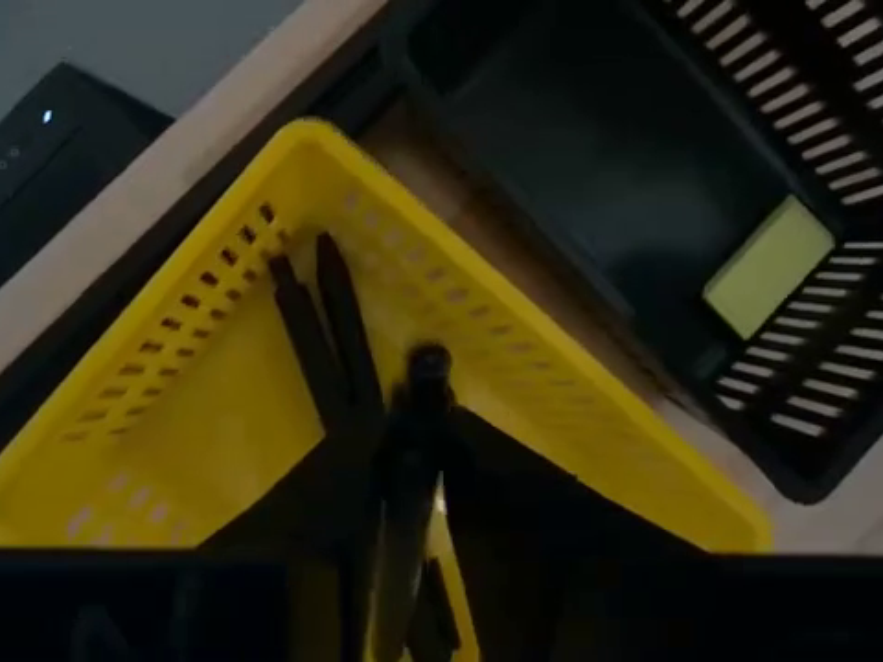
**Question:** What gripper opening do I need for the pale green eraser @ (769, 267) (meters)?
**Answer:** 0.023m

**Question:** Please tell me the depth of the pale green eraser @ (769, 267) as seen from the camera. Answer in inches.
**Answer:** 7.5in

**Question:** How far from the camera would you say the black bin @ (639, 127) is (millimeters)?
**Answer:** 189mm

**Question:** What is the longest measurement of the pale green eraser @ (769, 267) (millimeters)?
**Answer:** 46mm

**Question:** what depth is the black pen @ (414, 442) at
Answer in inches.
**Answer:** 3.8in

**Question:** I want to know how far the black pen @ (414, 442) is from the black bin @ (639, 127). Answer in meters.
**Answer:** 0.149m

